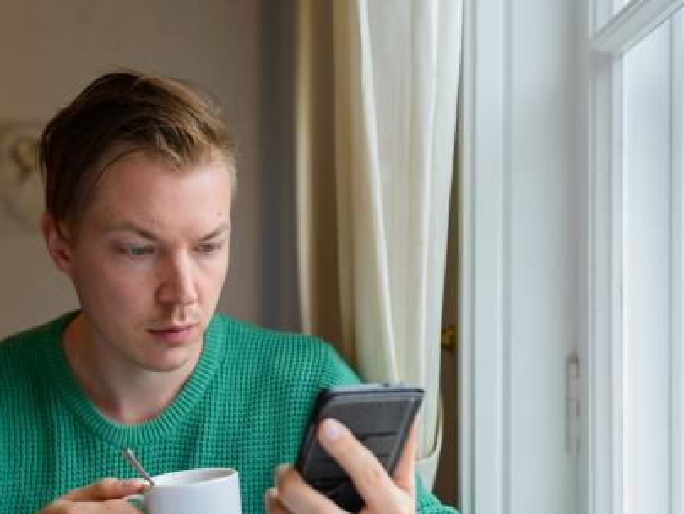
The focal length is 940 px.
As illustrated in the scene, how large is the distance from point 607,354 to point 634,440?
115 millimetres

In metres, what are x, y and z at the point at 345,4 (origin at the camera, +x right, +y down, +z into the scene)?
(0.00, -0.36, 1.36)

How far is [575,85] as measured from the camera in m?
1.31

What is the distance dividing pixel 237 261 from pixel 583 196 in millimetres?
3291

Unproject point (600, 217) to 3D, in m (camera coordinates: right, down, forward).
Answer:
(0.34, -0.05, 1.23)

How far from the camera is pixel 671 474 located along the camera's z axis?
1143 mm

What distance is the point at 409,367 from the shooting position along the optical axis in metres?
1.29

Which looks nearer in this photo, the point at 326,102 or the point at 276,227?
the point at 326,102

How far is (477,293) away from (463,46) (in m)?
0.35

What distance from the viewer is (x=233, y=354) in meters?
1.35

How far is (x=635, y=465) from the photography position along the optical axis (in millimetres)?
1181

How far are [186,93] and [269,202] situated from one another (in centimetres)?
326

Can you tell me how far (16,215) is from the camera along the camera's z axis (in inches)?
174

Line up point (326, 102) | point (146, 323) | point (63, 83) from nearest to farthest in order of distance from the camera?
point (146, 323)
point (326, 102)
point (63, 83)

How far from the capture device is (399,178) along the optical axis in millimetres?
1300

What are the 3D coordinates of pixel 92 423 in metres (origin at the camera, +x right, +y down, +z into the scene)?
(-0.33, 0.22, 1.25)

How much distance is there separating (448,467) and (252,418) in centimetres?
33

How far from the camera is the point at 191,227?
115 cm

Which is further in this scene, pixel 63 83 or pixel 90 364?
pixel 63 83

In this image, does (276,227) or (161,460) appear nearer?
(161,460)

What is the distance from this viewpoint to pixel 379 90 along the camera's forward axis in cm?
131

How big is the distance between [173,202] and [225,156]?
0.43 ft

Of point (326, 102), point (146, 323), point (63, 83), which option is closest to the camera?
point (146, 323)
